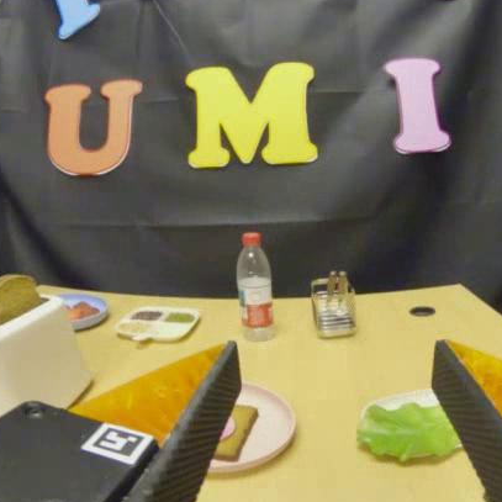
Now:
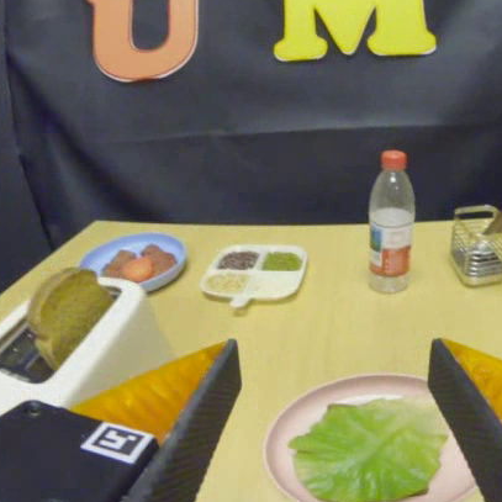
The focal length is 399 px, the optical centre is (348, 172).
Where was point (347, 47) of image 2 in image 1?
[245, 157]
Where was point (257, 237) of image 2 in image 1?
[165, 303]
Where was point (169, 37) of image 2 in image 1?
[107, 141]
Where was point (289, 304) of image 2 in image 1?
[179, 344]
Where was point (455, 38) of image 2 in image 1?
[334, 147]
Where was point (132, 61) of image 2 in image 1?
[78, 158]
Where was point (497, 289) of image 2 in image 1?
[348, 340]
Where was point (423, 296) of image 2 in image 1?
[284, 344]
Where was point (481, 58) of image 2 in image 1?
[355, 163]
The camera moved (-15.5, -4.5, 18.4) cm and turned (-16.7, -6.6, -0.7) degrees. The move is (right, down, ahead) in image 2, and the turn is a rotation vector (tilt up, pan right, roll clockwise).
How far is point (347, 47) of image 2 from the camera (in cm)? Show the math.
Same point in image 1: (245, 157)
Lens distortion: too large to triangulate
Depth by eye ≈ 82.7 cm
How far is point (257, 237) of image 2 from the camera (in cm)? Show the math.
Same point in image 1: (165, 303)
Lens distortion: too large to triangulate
Depth by eye ≈ 73.9 cm
